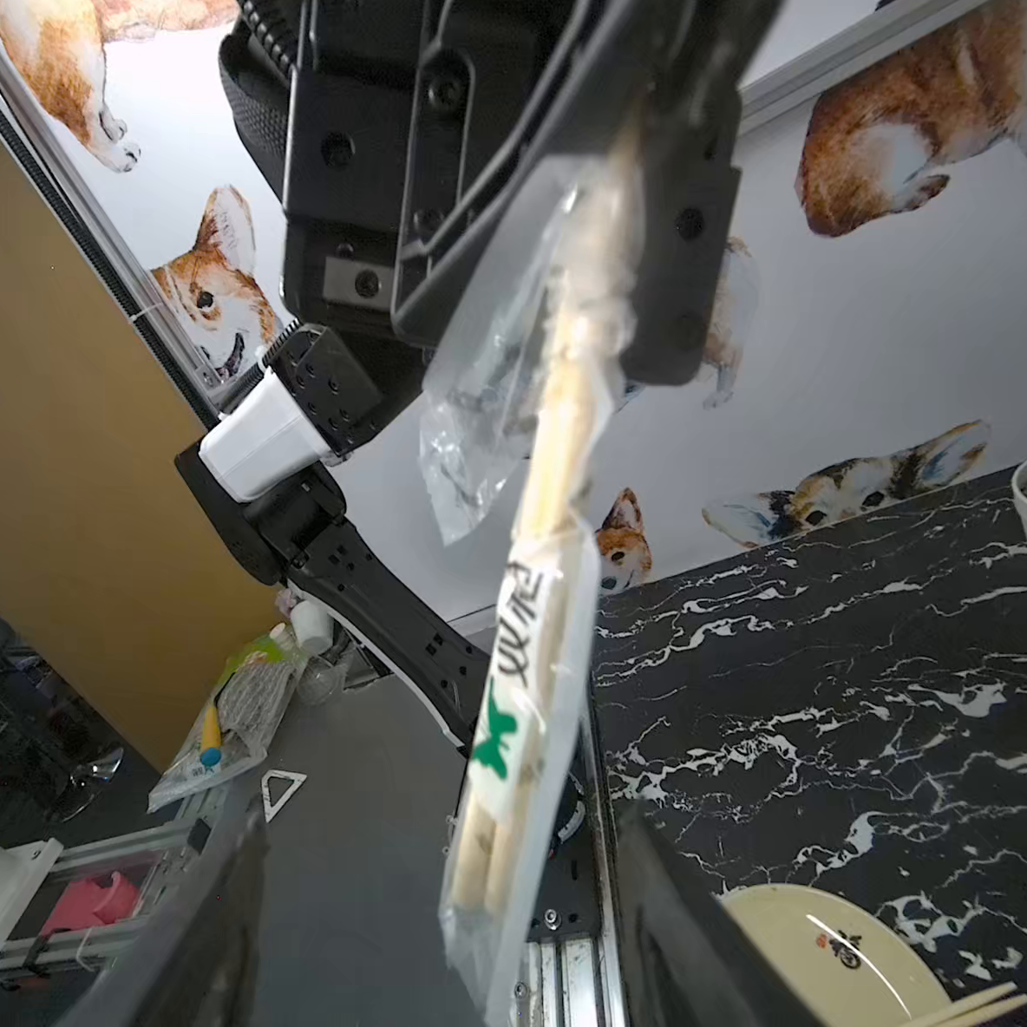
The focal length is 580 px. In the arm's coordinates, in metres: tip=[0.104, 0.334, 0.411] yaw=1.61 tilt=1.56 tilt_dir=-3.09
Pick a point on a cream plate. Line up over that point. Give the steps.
Cream plate: pixel (839, 956)
Where the gripper would land: below the image
Gap right in the image ≈ 0.085 m
Gap up in the image ≈ 0.149 m
Image right, in the arm's axes = (cos(yaw), sin(yaw)) = (cos(1.61), sin(1.61)) = (-0.039, 0.999)
Image up, in the arm's axes = (-sin(yaw), cos(yaw)) = (-0.999, -0.039)
Move = gap right * image right + gap up * image up = 0.085 * (-0.039, 0.999) + 0.149 * (-0.999, -0.039) = (-0.152, 0.079) m
Goal = tip + move = (0.104, 0.334) + (-0.152, 0.079) = (-0.048, 0.413) m
Distance to move = sqrt((-0.152)^2 + 0.079^2) = 0.171 m
Lined up before moving (within 0.02 m)? 0.171 >= 0.02, so no
